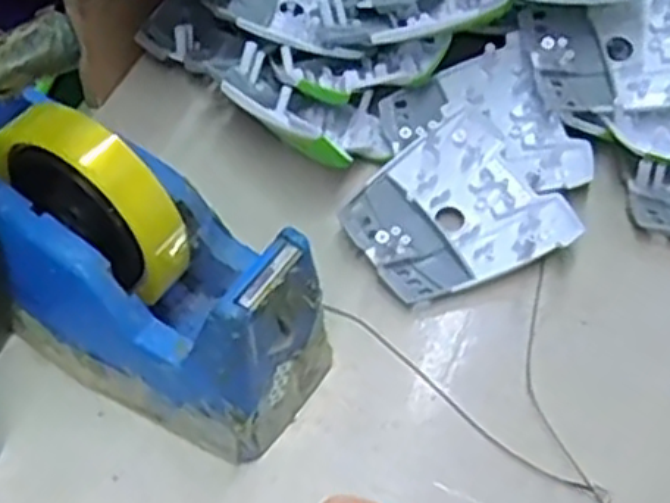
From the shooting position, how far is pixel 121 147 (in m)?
0.365

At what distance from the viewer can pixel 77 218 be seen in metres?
0.386

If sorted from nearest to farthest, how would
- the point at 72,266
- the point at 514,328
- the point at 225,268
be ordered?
the point at 72,266 < the point at 225,268 < the point at 514,328

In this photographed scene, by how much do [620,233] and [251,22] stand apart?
9.54 inches

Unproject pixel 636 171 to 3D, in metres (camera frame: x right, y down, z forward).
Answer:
(0.167, -0.044, 0.508)

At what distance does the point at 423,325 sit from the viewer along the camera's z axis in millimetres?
452

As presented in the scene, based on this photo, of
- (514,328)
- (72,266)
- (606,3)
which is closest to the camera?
(72,266)

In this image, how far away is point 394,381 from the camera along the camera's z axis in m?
0.432

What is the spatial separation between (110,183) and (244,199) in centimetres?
15.3

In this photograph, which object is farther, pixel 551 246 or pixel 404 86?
pixel 404 86

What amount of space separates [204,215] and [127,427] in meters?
0.103

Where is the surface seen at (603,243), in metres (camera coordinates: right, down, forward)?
(0.144, -0.004, 0.492)

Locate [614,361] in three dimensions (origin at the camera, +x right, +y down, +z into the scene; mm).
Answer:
(137, 54, 449)

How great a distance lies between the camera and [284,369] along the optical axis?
15.55 inches

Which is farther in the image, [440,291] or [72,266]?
[440,291]

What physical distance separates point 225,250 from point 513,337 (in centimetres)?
15.1

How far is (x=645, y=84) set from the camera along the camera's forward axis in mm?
520

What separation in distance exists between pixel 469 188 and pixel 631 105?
0.106 meters

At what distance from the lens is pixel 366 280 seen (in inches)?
18.48

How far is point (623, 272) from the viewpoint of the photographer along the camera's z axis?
0.482 metres

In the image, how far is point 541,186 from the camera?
1.665 ft

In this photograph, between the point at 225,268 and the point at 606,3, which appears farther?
the point at 606,3
